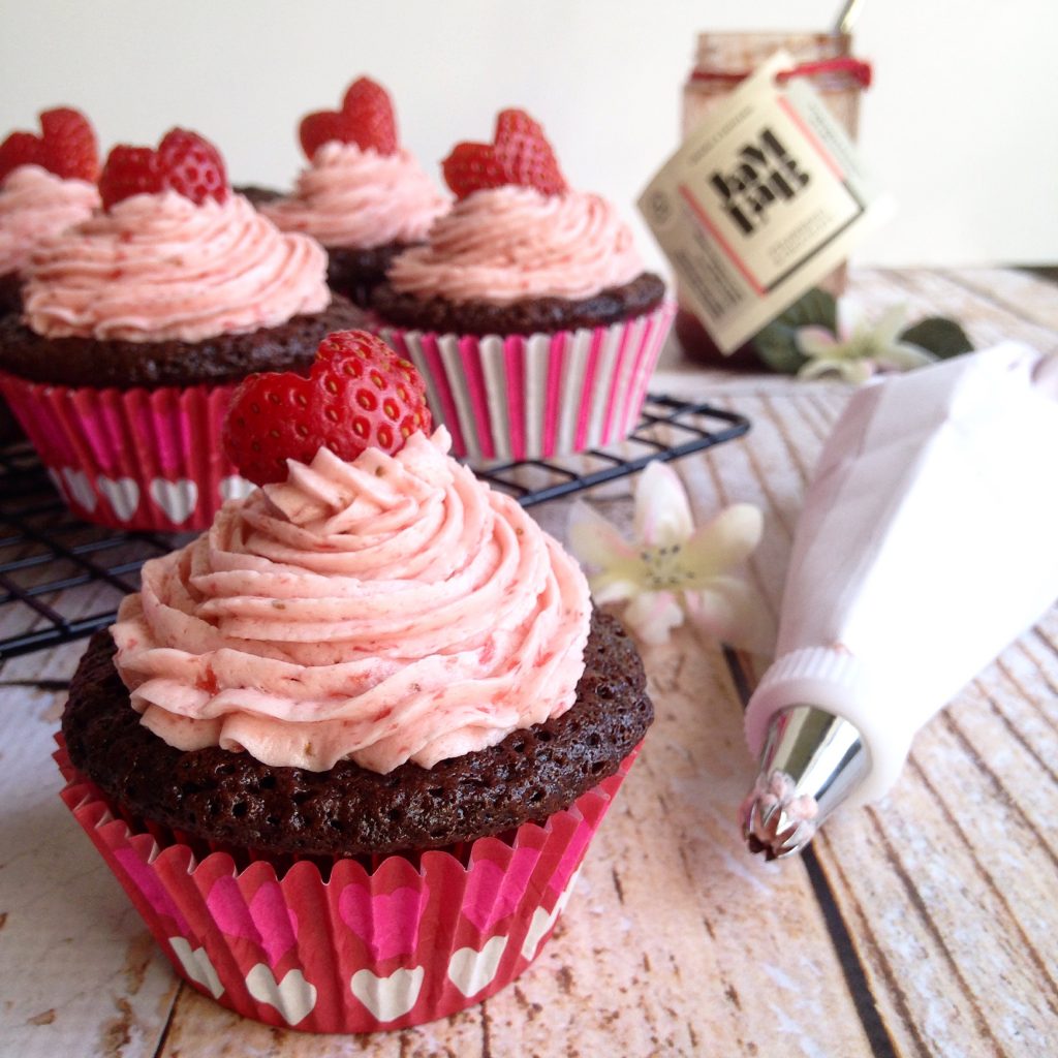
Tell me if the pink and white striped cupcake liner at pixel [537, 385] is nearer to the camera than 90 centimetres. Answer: Yep
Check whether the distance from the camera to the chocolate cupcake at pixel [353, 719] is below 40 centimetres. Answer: Yep
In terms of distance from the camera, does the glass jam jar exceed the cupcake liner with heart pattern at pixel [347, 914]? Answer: Yep
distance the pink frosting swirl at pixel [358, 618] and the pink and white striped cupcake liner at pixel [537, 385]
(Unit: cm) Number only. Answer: 15.4
